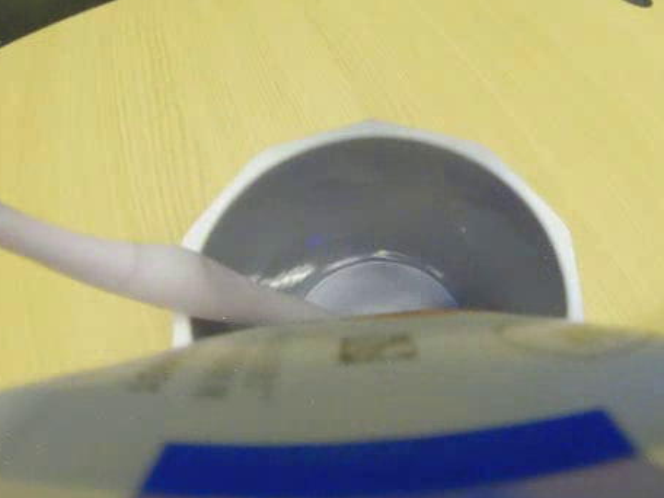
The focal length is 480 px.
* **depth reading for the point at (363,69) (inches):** 10.6
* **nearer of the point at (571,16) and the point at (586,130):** point at (586,130)
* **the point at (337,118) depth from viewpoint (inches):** 9.9
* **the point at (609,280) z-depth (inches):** 8.2
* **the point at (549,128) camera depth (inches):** 9.8
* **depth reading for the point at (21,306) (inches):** 8.3
